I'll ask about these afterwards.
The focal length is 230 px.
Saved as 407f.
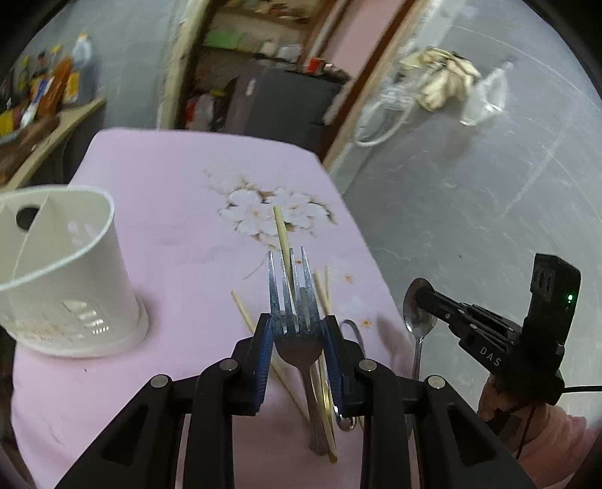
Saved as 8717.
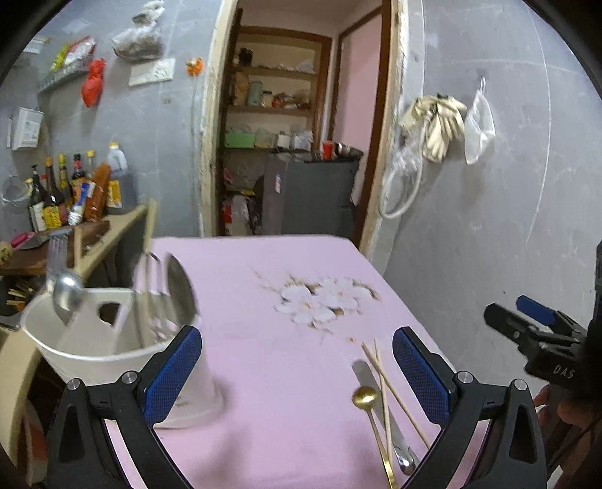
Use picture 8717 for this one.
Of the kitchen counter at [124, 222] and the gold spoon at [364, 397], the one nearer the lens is the gold spoon.
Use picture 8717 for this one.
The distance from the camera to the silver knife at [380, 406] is 212 mm.
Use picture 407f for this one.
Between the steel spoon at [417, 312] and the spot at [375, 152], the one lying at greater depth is the spot at [375, 152].
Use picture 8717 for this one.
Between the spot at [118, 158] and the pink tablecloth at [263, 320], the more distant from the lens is the spot at [118, 158].
